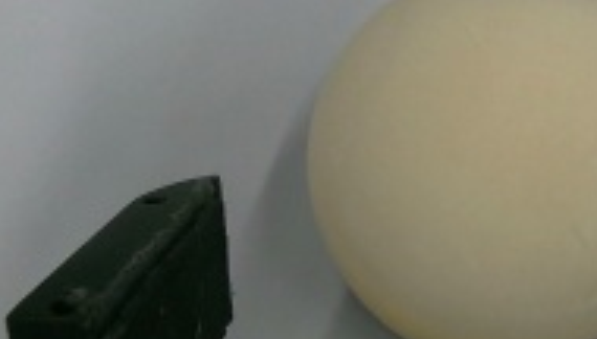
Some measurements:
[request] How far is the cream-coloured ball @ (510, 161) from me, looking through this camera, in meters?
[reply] 0.104 m
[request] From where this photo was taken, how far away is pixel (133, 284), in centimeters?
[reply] 7.6 cm
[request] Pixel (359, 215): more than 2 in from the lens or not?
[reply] Yes
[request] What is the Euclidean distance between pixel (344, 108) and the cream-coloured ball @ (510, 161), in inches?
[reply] 1.1 in
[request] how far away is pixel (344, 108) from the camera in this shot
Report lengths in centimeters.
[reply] 11.5 cm
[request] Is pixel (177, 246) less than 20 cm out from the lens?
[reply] Yes
